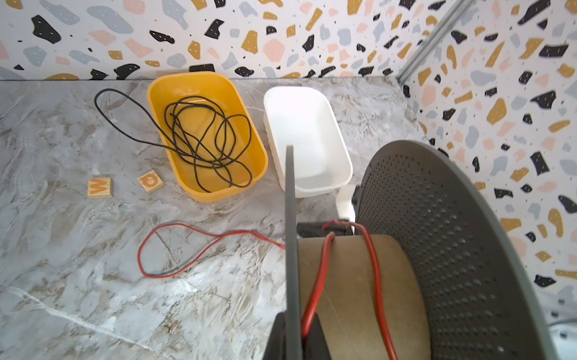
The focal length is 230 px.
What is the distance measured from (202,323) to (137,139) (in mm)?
337

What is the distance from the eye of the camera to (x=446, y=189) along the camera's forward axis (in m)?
0.090

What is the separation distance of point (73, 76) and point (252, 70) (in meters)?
0.359

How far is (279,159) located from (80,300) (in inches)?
14.45

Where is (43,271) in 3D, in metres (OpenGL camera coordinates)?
(-0.354, -0.124, -0.347)

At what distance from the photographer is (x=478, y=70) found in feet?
2.109

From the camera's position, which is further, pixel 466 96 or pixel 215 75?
pixel 466 96

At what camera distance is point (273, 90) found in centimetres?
53.1

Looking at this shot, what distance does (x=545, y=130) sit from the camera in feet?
1.759

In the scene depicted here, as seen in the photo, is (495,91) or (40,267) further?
(495,91)

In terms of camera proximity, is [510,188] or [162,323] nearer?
[162,323]

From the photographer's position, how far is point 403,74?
32.36 inches

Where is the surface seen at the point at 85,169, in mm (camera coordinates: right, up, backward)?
(-346, 14, -419)

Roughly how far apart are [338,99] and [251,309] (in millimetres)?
552

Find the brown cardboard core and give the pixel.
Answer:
(353, 300)

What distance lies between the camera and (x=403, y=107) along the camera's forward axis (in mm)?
753

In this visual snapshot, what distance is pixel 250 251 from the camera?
437 millimetres

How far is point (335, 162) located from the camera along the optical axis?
1.792 feet
